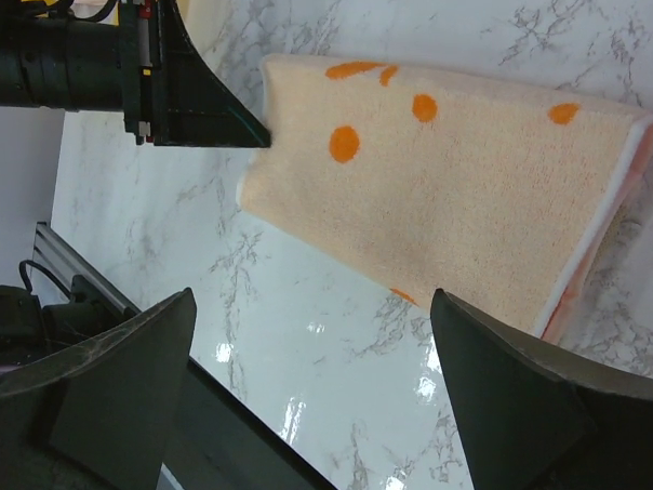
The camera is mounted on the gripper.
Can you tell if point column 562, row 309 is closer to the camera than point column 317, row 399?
Yes.
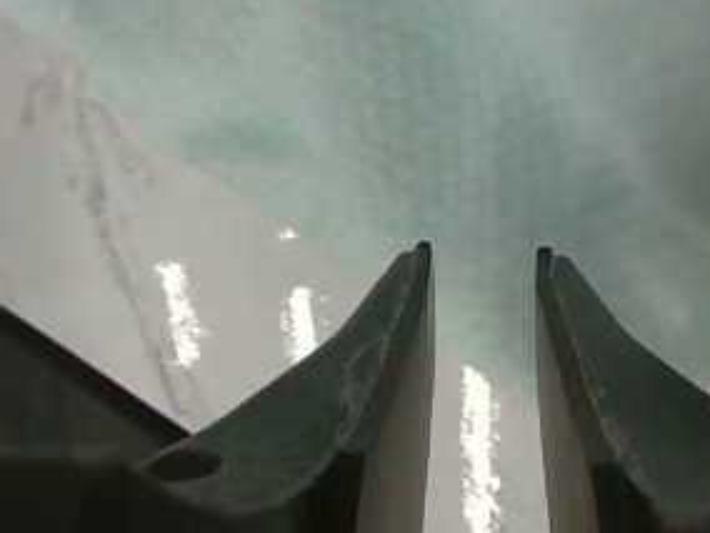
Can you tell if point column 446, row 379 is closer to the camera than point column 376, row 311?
No.
